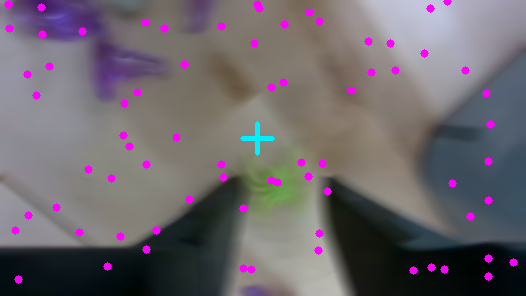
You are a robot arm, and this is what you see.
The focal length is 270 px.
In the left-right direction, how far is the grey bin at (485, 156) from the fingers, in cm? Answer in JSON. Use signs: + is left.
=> {"left_cm": -7.3}
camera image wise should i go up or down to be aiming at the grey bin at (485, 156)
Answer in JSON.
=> {"estimate": "up"}
